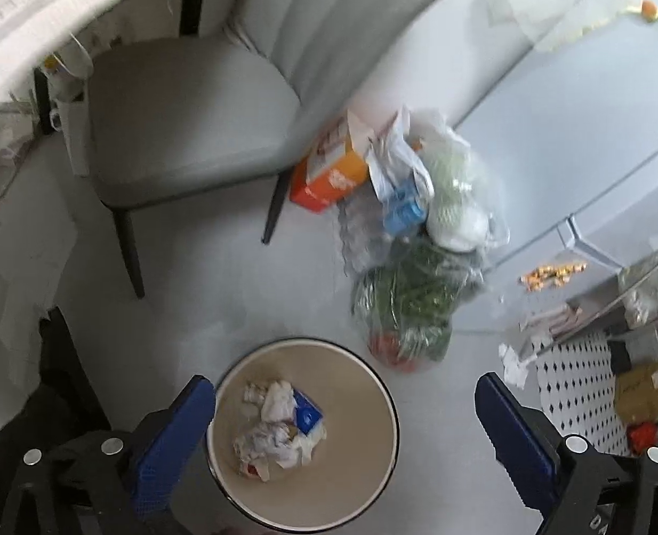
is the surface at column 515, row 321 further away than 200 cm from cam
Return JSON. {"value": false}
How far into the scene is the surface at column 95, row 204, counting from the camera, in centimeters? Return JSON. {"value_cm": 75.7}
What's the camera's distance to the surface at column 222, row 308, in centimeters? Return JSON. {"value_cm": 80.3}
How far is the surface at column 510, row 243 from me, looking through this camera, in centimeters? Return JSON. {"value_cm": 72.3}
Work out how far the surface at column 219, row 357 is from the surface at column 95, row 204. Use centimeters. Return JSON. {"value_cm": 57.5}
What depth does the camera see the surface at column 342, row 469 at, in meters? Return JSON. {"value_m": 0.427}
